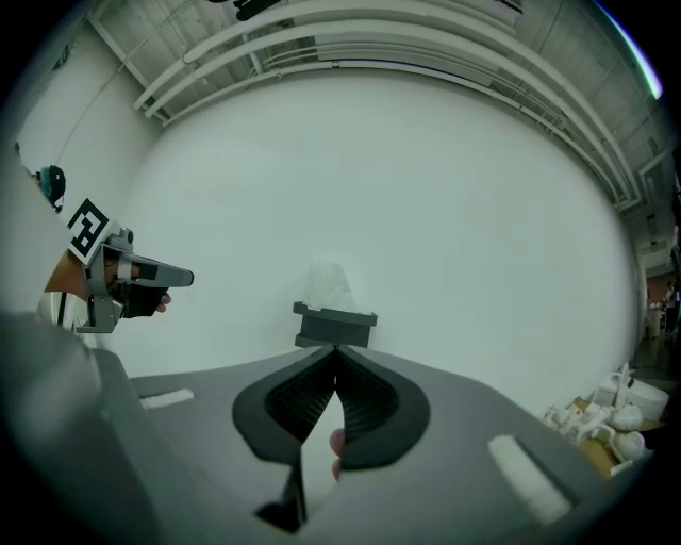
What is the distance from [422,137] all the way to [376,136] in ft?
0.624

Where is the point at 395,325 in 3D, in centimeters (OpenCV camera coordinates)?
(14.8, 14.9, 40.0)

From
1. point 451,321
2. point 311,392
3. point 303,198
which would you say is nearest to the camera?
point 311,392

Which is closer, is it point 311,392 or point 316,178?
point 311,392

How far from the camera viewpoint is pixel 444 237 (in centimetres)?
41.4

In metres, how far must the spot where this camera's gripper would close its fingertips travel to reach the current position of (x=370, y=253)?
0.344

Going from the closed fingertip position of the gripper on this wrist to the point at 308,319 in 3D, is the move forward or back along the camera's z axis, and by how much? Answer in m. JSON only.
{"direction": "forward", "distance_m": 0.310}

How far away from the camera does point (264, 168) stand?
497 millimetres

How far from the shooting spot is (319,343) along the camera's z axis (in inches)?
12.86

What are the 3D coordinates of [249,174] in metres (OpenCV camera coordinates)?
(-0.331, -0.350, 0.499)

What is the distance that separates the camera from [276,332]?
0.412 metres

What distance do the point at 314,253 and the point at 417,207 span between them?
1.089 feet

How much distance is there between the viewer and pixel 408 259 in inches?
16.39

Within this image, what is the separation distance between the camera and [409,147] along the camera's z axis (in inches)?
18.87

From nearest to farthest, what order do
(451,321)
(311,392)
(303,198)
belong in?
(311,392), (451,321), (303,198)

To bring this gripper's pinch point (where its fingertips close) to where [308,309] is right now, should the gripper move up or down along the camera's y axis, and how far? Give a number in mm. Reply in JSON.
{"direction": "down", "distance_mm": 31}

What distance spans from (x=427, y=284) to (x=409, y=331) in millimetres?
136

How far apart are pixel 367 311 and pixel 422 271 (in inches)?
7.29

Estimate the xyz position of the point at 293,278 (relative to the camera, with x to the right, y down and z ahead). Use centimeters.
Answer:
(-12.5, 2.6, 42.7)

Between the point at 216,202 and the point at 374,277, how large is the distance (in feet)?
2.085

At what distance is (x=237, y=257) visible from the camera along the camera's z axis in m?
0.451

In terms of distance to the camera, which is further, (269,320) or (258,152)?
(258,152)

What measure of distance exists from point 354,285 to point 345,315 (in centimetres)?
11.8

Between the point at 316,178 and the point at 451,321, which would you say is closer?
the point at 451,321

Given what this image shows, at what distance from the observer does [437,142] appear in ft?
1.566

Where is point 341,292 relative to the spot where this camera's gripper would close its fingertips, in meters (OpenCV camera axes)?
(0.011, 0.003, 0.278)

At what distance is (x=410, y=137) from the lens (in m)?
0.490
